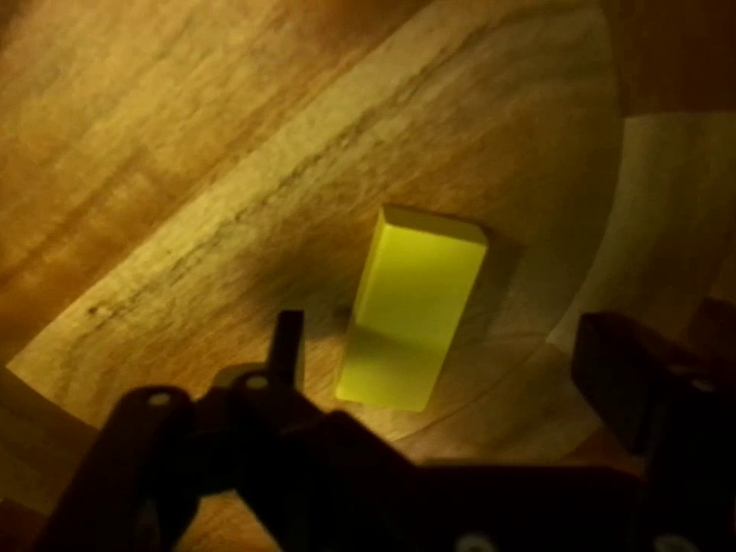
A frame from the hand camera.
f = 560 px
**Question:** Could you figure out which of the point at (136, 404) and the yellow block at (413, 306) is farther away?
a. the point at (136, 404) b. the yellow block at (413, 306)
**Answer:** b

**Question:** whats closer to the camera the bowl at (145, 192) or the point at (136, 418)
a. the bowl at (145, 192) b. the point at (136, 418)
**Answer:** b

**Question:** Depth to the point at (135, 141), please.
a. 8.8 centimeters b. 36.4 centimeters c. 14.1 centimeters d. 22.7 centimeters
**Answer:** c

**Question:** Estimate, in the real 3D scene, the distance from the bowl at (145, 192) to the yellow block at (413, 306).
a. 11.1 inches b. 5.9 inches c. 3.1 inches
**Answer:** c

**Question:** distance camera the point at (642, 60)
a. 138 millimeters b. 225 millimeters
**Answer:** a

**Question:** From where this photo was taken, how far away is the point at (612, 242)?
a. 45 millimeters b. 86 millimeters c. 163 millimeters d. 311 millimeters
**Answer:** c

